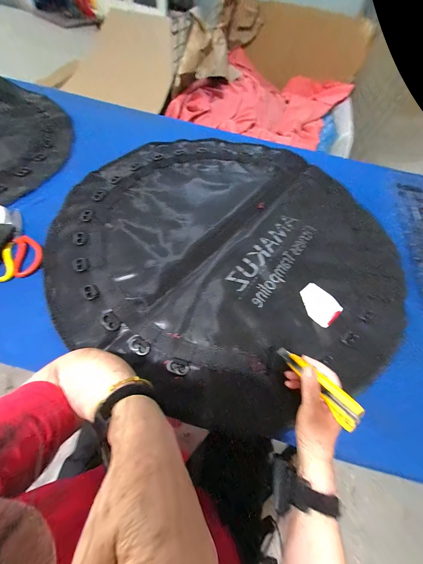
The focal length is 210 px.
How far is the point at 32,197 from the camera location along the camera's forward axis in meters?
0.59

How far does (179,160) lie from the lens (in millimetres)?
725

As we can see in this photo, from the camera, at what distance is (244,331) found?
43.4 centimetres

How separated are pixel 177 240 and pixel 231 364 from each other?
12.90 inches

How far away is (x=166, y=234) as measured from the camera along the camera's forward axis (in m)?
0.55

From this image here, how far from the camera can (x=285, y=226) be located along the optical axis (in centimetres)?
60.0

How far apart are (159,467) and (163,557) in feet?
0.14

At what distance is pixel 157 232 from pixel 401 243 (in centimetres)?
67.8

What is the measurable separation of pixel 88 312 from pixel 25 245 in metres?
0.25

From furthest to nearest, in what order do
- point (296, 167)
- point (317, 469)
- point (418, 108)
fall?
point (418, 108) > point (296, 167) > point (317, 469)

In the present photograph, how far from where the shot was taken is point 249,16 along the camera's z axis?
1.65 meters

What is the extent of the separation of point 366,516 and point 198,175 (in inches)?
64.86

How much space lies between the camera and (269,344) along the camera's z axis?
16.83 inches

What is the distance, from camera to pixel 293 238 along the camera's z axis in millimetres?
581

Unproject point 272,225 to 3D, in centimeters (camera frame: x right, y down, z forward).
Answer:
(17.5, -16.2, 60.2)

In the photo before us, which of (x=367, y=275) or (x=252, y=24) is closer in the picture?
(x=367, y=275)

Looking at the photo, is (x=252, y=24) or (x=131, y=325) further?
(x=252, y=24)

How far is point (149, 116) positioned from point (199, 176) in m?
0.51

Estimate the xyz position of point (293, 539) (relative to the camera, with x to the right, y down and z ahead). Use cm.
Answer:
(10.8, 34.0, 27.7)

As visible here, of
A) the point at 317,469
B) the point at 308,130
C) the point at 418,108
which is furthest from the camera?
the point at 418,108

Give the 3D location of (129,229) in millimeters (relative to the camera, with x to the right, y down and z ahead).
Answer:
(-213, -138, 548)

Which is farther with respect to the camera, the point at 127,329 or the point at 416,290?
the point at 416,290

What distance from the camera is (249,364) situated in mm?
403
